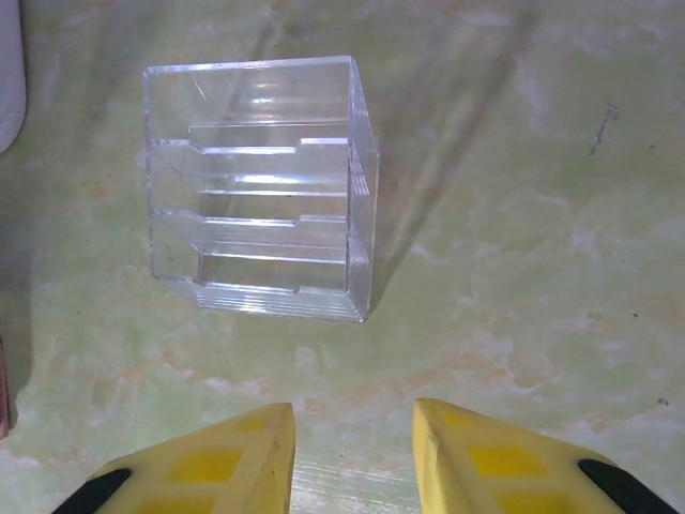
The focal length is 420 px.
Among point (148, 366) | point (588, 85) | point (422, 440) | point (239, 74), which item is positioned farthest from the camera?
point (148, 366)

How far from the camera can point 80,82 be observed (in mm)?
282

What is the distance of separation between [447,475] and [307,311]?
178 mm

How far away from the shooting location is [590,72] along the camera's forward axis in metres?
0.21

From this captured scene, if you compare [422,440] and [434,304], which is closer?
[422,440]

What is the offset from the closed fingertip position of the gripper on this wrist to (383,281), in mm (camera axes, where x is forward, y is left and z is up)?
(136, -19, 24)

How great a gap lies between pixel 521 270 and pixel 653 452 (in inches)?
4.09

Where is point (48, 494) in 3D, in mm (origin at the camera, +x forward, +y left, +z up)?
(274, 197, -157)

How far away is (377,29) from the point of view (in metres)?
0.23

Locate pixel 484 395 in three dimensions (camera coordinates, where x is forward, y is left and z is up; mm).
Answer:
(214, -72, -71)

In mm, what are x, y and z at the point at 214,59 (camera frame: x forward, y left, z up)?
(259, 82, 124)

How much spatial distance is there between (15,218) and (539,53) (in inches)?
13.83

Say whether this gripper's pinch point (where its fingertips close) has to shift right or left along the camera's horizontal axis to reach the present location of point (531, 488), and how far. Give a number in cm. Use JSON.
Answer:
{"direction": "right", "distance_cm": 2.4}

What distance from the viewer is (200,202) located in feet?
0.84

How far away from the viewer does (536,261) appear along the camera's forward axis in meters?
0.21

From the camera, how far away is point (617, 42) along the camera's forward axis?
8.13 inches

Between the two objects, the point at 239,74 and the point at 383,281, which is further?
the point at 383,281

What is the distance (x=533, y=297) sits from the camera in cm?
21.1

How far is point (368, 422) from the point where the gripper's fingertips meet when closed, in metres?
0.14

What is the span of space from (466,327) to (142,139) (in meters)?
0.23

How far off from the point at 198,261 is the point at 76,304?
0.10m

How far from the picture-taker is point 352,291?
0.631 ft

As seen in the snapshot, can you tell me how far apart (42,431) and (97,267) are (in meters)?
0.12

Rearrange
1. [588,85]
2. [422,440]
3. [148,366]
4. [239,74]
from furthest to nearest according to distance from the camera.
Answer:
1. [148,366]
2. [588,85]
3. [239,74]
4. [422,440]

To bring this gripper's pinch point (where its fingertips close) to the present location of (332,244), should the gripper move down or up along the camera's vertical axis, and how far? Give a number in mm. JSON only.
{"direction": "up", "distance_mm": 44}

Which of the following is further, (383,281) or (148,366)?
(148,366)

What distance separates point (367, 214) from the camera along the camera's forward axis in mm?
220
